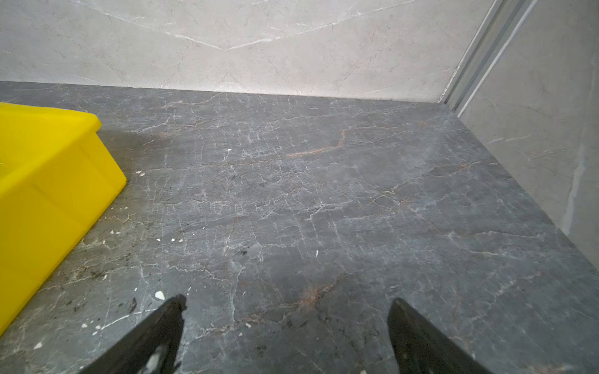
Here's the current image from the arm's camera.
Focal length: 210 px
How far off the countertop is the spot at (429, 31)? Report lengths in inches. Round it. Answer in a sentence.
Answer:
Its height is 4 inches.
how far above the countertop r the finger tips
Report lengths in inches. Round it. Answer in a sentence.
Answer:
The tips are 3 inches up.
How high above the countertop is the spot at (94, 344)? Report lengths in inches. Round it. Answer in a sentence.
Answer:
Its height is 0 inches.
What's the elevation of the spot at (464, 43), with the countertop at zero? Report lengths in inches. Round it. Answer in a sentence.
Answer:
Its height is 3 inches.
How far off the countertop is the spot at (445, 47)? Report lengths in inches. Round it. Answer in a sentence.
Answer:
Its height is 3 inches.
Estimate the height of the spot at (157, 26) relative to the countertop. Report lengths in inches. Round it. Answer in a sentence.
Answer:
Its height is 3 inches.
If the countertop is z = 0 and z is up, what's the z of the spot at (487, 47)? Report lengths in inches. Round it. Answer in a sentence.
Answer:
It's 3 inches up.
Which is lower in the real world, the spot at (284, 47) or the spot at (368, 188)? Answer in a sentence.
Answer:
The spot at (368, 188) is lower.
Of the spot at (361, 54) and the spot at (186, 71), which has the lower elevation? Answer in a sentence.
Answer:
It's the spot at (186, 71).
